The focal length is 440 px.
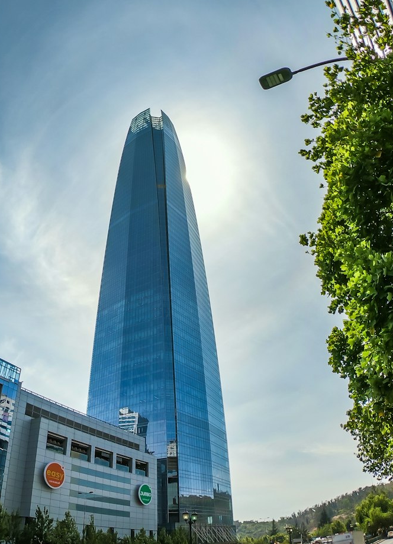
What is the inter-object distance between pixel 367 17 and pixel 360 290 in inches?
335

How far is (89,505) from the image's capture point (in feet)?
252

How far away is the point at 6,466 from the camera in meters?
66.3

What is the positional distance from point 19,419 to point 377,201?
74912mm

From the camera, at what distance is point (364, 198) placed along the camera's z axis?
9897mm

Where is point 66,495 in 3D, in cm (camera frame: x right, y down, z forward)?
(-2203, 3756, 7254)

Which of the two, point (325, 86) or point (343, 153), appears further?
point (325, 86)

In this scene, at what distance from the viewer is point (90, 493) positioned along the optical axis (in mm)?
77960

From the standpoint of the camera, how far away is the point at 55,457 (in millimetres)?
72875

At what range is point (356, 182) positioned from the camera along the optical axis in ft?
31.6

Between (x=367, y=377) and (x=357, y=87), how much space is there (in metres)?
6.70

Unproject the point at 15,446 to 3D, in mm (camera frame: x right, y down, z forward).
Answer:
(-29366, 28103, 68815)

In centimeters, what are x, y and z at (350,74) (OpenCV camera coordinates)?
(382, -501, 1159)

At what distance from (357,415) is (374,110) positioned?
343 inches

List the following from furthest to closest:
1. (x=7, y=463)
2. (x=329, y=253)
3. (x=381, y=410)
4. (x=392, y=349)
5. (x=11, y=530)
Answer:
(x=7, y=463), (x=11, y=530), (x=329, y=253), (x=381, y=410), (x=392, y=349)

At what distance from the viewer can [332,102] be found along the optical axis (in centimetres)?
1294

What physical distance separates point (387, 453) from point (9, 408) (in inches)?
2705

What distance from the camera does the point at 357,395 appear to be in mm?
11630

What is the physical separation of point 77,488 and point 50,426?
11.8 m

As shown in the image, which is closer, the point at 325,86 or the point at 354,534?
the point at 325,86

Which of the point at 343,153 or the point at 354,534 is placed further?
the point at 354,534

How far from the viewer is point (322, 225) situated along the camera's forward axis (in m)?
12.7

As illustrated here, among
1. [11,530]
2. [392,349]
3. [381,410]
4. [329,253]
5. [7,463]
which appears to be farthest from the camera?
[7,463]
